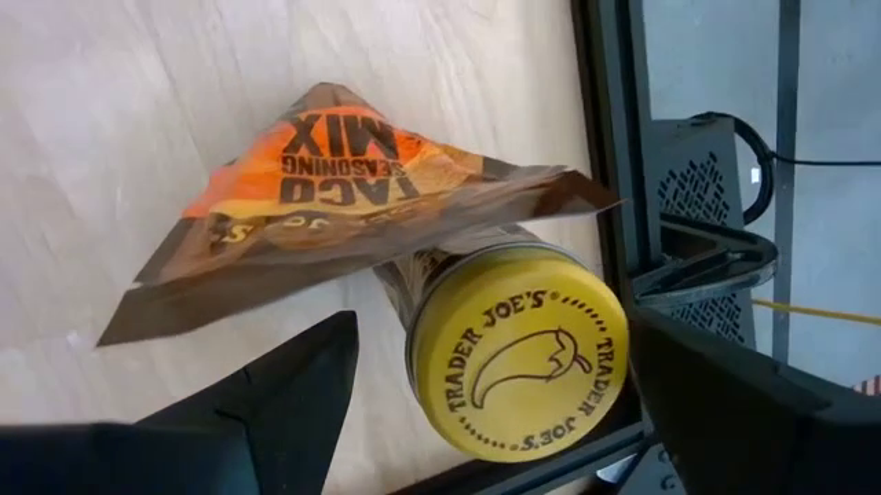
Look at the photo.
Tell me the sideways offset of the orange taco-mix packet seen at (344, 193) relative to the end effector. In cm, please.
left: 3.2 centimeters

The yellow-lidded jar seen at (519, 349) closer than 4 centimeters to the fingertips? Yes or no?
yes

